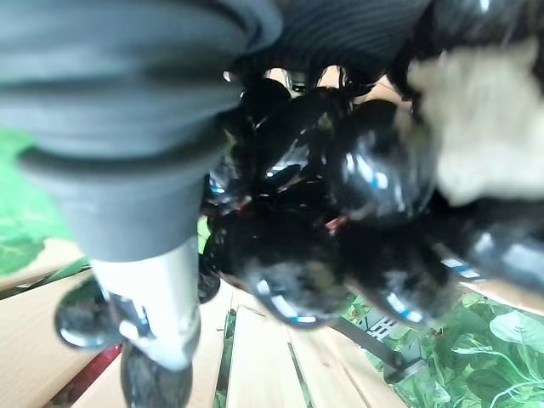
Relative to the camera, point [394, 218] sits at a depth of 7.1 cm.
Along the camera's viewing axis, point [439, 61] is 6.7 cm out.
Seen from the camera, point [415, 122] lies at a depth of 6.6 cm.
